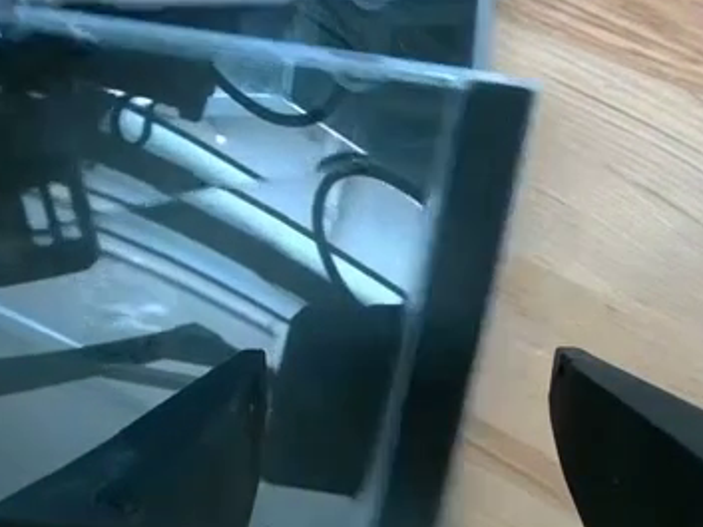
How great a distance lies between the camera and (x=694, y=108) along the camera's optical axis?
128mm

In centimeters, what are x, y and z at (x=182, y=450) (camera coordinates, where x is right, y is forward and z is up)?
(-1.8, 6.8, -2.0)

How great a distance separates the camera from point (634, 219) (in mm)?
130

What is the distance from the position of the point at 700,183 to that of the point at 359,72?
0.240 ft

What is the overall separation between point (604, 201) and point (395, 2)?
0.06 m

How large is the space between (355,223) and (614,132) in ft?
0.18

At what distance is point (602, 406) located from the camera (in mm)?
85

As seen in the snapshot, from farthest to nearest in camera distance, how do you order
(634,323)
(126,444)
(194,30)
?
(194,30) > (634,323) > (126,444)

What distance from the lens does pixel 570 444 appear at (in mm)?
94

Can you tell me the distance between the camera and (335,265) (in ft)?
0.46

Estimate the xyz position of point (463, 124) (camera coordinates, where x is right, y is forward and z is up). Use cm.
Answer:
(2.3, 13.4, 2.9)

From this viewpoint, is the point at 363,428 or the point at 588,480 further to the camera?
the point at 363,428

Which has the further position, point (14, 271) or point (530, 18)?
point (14, 271)

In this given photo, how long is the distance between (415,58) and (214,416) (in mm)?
92

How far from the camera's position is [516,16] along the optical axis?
13.6 cm

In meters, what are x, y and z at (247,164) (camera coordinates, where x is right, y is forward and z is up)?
(-0.023, 0.146, 0.023)

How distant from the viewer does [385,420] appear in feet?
0.45

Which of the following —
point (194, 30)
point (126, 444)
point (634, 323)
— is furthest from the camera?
point (194, 30)

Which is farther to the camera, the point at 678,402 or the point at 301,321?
the point at 301,321

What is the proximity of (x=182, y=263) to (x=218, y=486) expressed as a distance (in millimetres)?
82

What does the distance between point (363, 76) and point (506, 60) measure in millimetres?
31

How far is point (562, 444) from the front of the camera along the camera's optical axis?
0.10 m

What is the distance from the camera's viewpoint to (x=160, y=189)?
151 mm
